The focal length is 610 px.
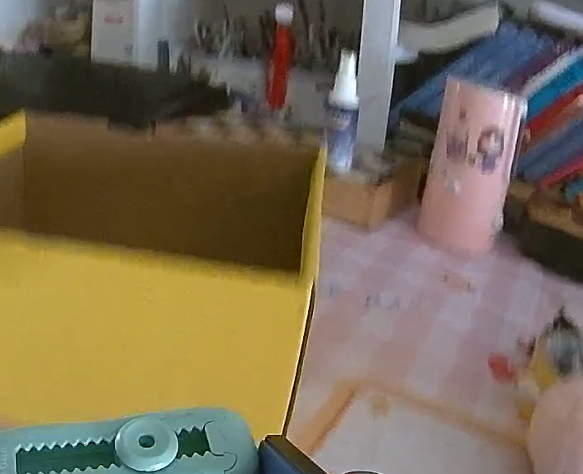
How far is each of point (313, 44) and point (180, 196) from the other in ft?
1.822

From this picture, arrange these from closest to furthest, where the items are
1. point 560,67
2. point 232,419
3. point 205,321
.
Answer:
point 232,419, point 205,321, point 560,67

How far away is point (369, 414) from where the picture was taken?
0.360 metres

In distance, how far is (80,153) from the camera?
1.466 feet

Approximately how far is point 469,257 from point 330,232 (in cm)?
14.3

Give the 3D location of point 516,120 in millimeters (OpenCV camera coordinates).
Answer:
(217, -110, 551)

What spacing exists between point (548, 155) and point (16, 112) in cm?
69.1

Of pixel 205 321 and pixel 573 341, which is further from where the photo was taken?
pixel 573 341

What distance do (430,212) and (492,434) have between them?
28.8 cm

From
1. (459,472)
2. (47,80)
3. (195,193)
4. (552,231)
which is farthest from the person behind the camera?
(47,80)

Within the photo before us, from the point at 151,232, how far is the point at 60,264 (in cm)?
21.9

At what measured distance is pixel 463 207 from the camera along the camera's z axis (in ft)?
1.914

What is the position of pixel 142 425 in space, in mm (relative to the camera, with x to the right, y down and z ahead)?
(-32, 42, 130)

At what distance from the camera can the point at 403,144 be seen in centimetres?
75.2

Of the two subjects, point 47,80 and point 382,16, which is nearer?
point 382,16

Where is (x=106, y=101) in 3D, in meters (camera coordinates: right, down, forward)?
(-0.238, -0.182, 0.779)

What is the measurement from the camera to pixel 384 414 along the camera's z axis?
363 millimetres

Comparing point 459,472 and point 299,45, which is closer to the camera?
point 459,472

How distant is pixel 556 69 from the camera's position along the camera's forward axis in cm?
67.9

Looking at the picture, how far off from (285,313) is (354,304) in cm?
22.9

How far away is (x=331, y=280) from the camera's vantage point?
0.507 metres

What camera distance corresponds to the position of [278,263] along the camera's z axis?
1.547 ft

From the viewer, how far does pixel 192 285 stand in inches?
9.94
